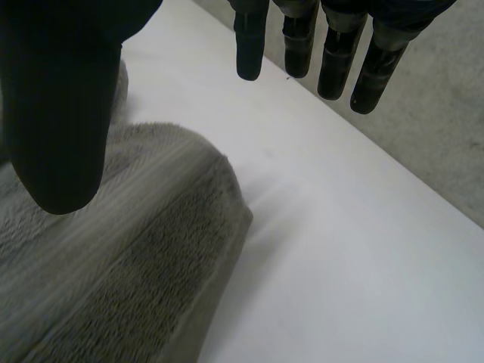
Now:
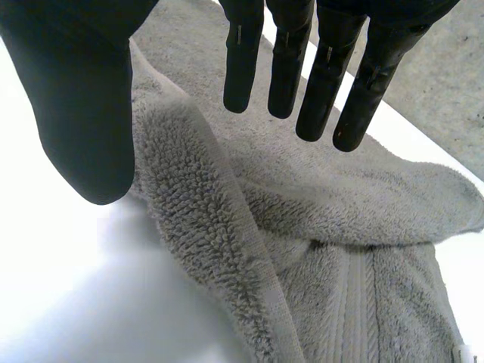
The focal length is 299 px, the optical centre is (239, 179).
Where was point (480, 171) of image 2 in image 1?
[375, 137]
